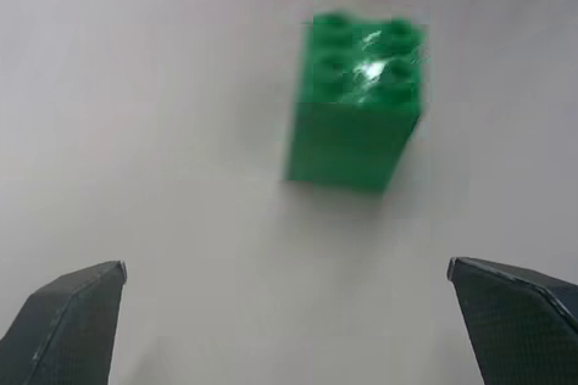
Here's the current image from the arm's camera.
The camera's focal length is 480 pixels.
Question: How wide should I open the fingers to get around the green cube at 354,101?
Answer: The real width of the green cube at 354,101 is roughly 3.1 centimeters.

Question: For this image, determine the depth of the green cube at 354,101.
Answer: The camera sees the green cube at 354,101 at a depth of 12.1 centimeters.

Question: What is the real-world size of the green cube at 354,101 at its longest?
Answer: Judging from the image, the green cube at 354,101 is about 4.7 centimeters long.

